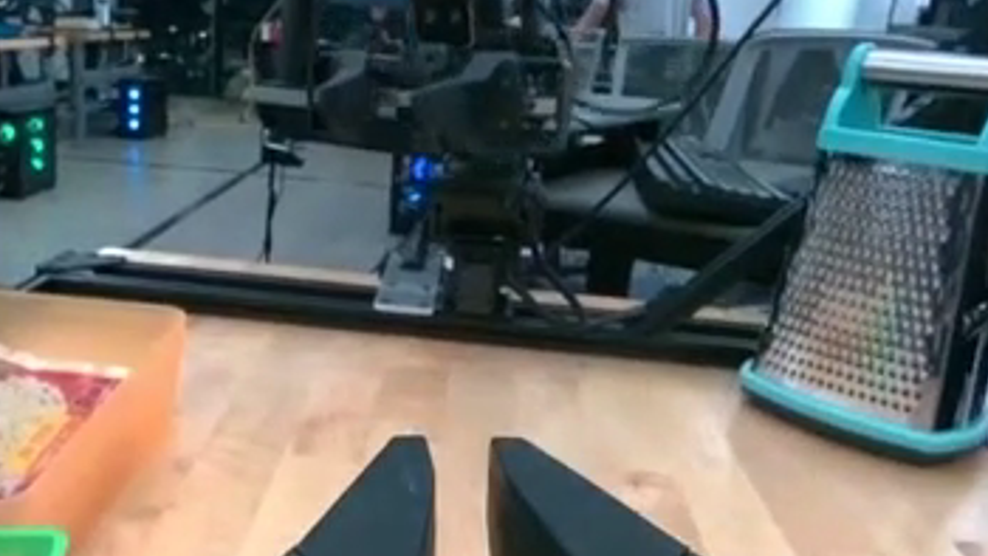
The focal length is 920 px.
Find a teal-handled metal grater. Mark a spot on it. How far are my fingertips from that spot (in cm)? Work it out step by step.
Where the fingertips would meet: pixel (456, 469), depth ≈ 11.0 cm
Teal-handled metal grater: pixel (868, 368), depth ≈ 59.7 cm
Ahead = object depth - fingertip depth = 59.7 - 11.0 = 48.7 cm
Right of the fingertips ≈ 31.6 cm
Down from the fingertips ≈ 2.0 cm
Distance = √(ahead² + right² + down²) = √(48.7² + 31.6² + 2.0²) = 58.1 cm
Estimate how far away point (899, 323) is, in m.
0.585
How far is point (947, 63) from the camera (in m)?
0.571
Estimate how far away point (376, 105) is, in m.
0.585
